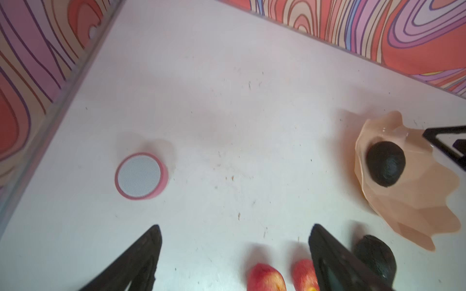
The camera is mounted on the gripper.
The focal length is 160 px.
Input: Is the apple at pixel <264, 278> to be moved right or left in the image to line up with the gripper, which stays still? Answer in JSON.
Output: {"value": "left"}
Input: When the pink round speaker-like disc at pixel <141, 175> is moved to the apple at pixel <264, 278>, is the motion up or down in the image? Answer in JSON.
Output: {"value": "down"}
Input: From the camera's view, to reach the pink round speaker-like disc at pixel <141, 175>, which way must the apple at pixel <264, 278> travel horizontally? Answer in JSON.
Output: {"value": "left"}
